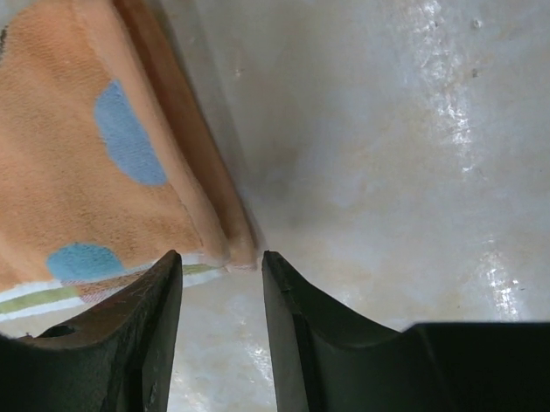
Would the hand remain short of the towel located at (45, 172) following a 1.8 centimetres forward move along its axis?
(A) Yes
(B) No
(A)
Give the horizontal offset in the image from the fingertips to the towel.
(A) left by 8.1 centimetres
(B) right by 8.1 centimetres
(A)
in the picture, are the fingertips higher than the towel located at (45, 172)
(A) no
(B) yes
(A)
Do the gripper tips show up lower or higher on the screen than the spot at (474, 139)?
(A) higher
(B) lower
(B)
